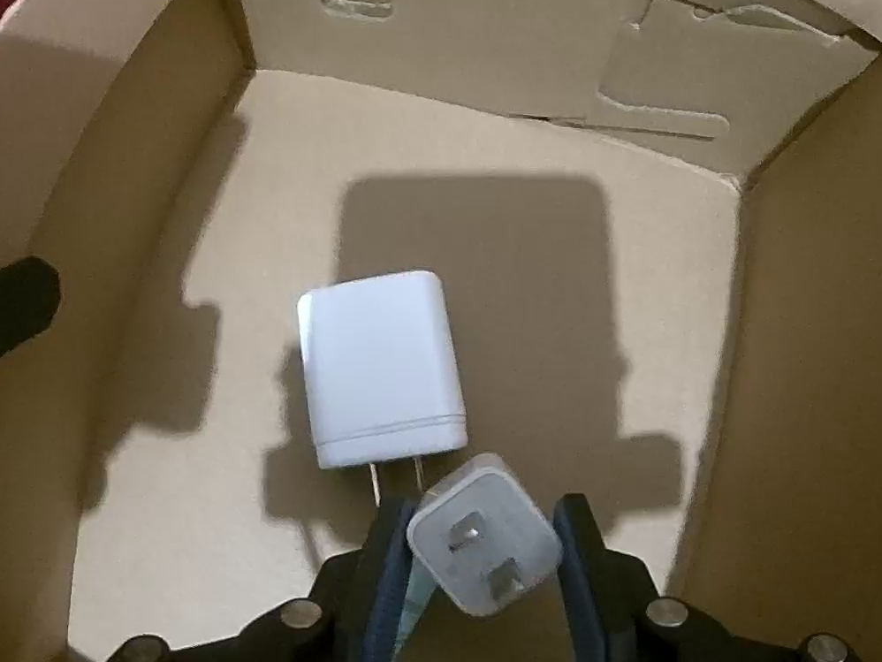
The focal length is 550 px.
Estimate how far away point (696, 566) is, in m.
0.159
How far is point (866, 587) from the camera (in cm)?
8.3
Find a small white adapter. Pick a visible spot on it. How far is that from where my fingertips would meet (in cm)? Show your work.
Where the fingertips would meet: pixel (490, 518), depth ≈ 12.9 cm
Small white adapter: pixel (374, 341), depth ≈ 14.4 cm
Forward = object depth − fingertip depth = 14.4 − 12.9 = 1.5 cm
Right of the fingertips ≈ -3.1 cm
Down from the fingertips ≈ -4.4 cm
Total distance = √(forward² + right² + down²) = √(1.5² + (-3.1)² + (-4.4)²) = 5.6 cm
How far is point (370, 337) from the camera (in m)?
0.144
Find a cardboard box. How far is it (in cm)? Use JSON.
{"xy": [679, 149], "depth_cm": 18.2}
